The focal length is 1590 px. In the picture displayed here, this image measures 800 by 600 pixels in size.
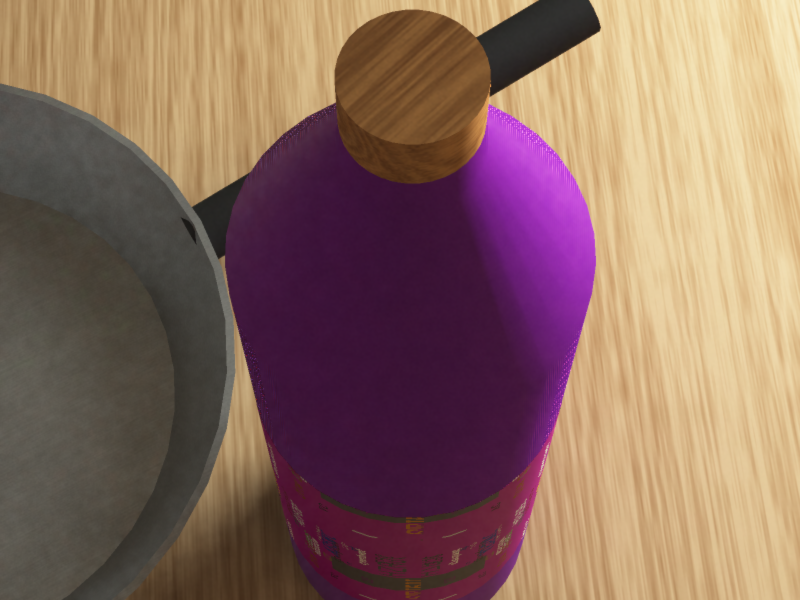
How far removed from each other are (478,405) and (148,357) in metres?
0.28

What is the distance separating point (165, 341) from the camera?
2.009ft

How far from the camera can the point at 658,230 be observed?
635 millimetres

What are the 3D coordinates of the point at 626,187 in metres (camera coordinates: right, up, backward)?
(0.092, 0.046, -0.643)

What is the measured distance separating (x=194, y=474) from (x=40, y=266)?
0.404ft

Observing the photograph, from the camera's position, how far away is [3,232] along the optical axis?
0.63 m

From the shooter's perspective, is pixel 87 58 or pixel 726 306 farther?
pixel 87 58

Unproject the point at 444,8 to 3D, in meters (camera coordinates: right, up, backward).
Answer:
(0.019, 0.124, -0.677)

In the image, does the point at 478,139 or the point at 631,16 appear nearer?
the point at 478,139

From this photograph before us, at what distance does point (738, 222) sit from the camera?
63.7 cm

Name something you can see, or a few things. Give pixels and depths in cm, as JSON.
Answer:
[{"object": "bottle", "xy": [409, 316], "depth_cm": 33.8}]

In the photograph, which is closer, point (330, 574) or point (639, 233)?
point (330, 574)

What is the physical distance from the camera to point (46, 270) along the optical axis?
624mm

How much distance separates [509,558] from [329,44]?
0.801 feet

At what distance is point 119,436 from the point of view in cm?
59.7

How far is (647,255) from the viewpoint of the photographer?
631 mm

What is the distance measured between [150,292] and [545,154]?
0.935 feet

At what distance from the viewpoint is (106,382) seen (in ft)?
1.99
